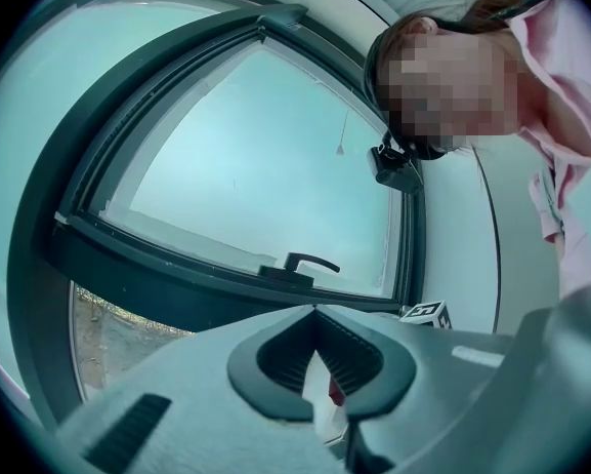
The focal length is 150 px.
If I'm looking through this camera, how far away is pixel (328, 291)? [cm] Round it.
Somewhere near 32 centimeters.
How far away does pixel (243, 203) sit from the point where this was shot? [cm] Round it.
Roughly 31 centimeters.
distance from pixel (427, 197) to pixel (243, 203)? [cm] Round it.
Roughly 67 centimeters in a straight line.
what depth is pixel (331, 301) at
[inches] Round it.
12 inches.
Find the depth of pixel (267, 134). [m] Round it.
The depth is 0.34 meters.
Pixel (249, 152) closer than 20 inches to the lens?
Yep
